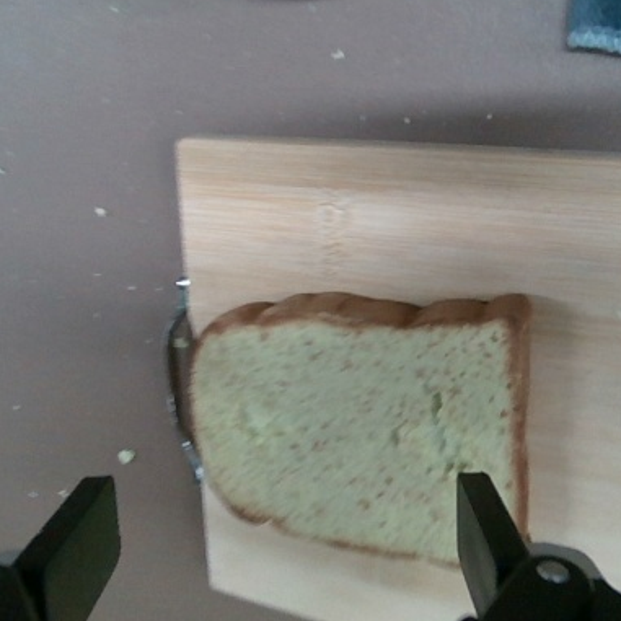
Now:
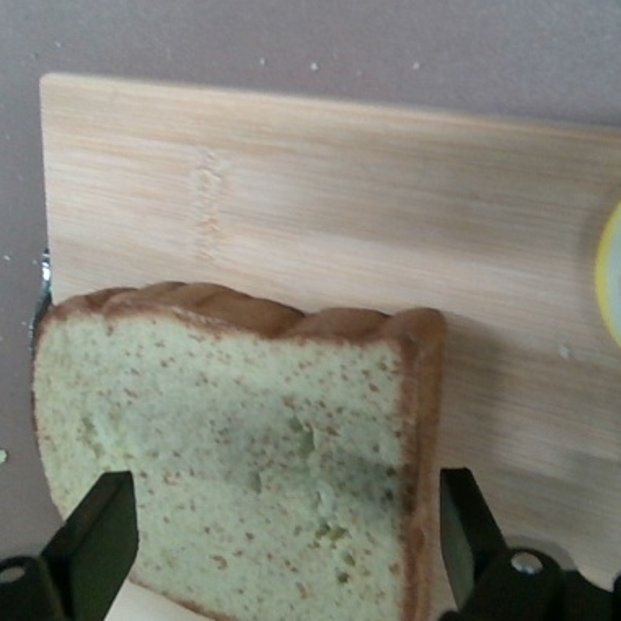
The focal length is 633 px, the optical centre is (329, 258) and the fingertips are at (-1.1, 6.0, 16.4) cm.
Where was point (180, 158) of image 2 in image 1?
[306, 198]
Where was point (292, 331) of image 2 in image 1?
[421, 321]
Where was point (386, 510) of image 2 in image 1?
[500, 443]
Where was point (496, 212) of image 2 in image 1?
[564, 220]
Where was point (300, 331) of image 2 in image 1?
[428, 320]
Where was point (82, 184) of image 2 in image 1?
[217, 224]
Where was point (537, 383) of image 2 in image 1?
[600, 339]
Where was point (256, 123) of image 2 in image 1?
[371, 168]
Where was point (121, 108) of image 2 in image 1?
[252, 162]
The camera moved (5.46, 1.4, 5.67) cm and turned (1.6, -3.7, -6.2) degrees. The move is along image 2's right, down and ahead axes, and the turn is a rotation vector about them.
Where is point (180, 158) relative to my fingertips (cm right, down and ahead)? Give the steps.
Same point in image 1: (306, 198)
Lens distortion: small
Without the rotation = (306, 198) rotated by (-1.6, 3.7, 6.2) degrees = (352, 216)
Parallax in x = 352 - 180 = 172 px
Pixels from centre = 352 - 329 = 23 px
Depth = (focal length * move right - pixels from centre * move ahead) / parallax = (633 * 5.46 - 23 * 5.67) / 172 = (3456.18 - 130.41) / 172 = 3325.77 / 172 = 19.3 cm
Right of the camera = (x - centre x) * depth / focal length = (180 - 329) * 19.3 / 633 = -4.5 cm
Down from the camera = (y - centre y) * depth / focal length = (158 - 258) * 19.3 / 633 = -3.0 cm
From the fingertips = (right, down, depth) - fingertips = (-4.5, -3.0, 19.3) - (-1.1, 6.0, 16.4) = (-3.4, -9.0, 2.9) cm
Between the fingers? no
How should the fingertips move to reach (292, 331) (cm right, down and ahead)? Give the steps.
Same point in image 1: (421, 321)
Lens distortion: small
Without the rotation = (421, 321) rotated by (-1.6, 3.7, 6.2) degrees = (455, 352)
Parallax in x = 455 - 292 = 163 px
Pixels from centre = 455 - 329 = 126 px
Depth = (focal length * move right - pixels from centre * move ahead) / parallax = (633 * 5.46 - 126 * 5.67) / 163 = (3456.18 - 714.42) / 163 = 2741.76 / 163 = 16.8 cm
Right of the camera = (x - centre x) * depth / focal length = (292 - 329) * 16.8 / 633 = -1.0 cm
Down from the camera = (y - centre y) * depth / focal length = (331 - 258) * 16.8 / 633 = 1.9 cm
From the fingertips = (right, down, depth) - fingertips = (-1.0, 1.9, 16.8) - (-1.1, 6.0, 16.4) = (0.1, -4.1, 0.4) cm
Between the fingers? no
